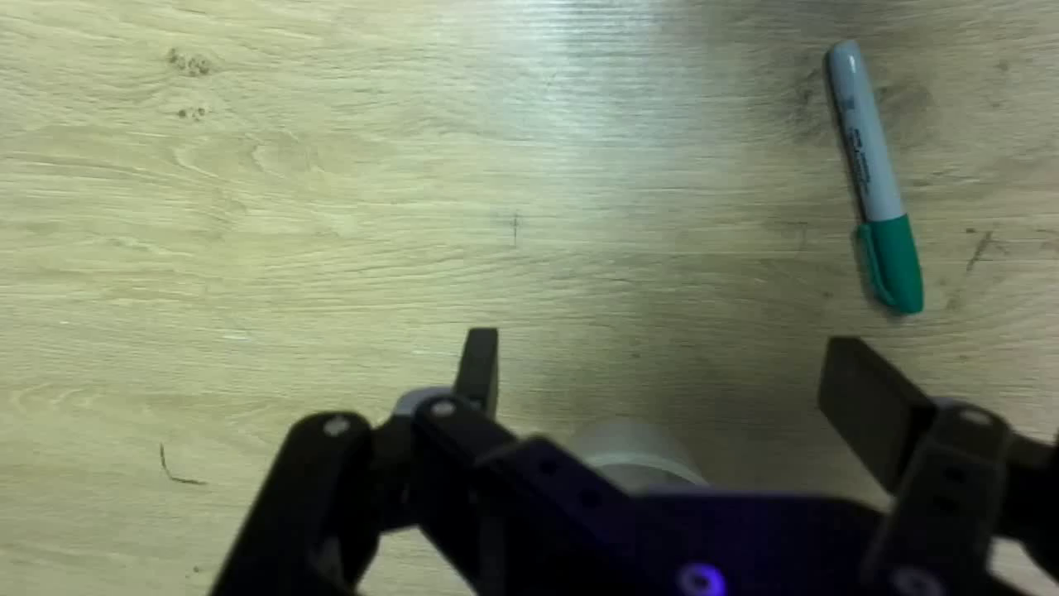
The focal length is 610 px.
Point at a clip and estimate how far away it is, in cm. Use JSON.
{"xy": [873, 263], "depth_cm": 30.2}
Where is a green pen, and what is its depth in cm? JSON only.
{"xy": [875, 178], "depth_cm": 28.8}
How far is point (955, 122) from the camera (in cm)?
29.2
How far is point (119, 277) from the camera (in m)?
0.373
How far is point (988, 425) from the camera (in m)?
0.113
